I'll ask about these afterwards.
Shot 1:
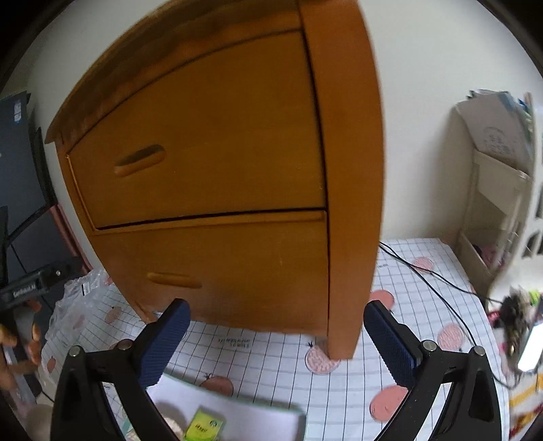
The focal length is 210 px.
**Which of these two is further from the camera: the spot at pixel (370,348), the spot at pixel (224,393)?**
spot at pixel (370,348)

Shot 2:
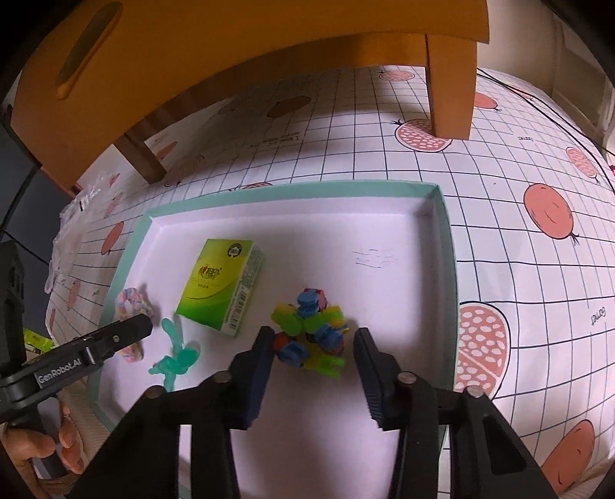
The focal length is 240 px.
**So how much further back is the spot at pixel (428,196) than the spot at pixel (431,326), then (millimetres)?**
25

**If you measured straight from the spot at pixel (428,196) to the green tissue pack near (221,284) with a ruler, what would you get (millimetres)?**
150

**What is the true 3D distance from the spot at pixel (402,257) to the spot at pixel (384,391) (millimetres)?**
92

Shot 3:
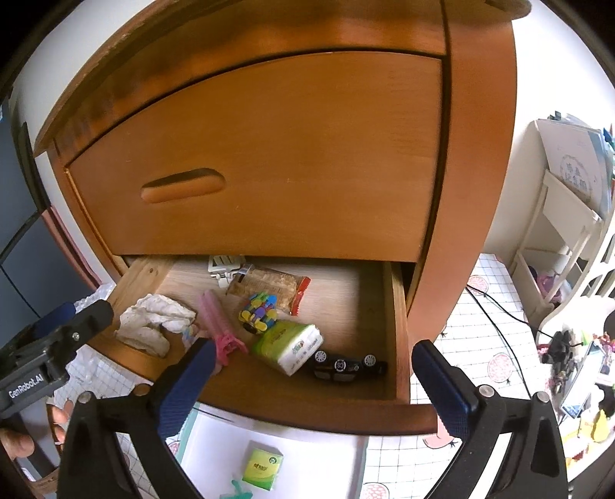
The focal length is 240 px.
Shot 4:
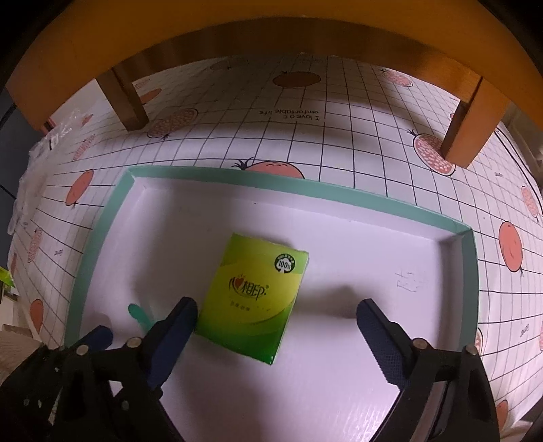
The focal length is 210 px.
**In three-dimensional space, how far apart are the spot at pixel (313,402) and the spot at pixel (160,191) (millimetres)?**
195

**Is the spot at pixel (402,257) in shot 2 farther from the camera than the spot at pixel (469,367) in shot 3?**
No

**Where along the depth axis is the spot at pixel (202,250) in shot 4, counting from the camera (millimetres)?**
135

